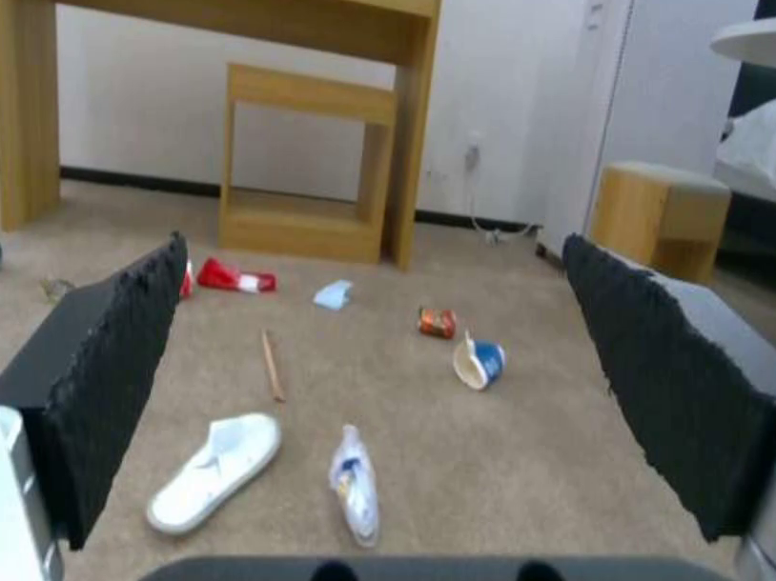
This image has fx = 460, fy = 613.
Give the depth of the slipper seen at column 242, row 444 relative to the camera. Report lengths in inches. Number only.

30.0

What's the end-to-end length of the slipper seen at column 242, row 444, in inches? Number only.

9.0

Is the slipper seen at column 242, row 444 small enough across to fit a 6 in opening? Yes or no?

yes

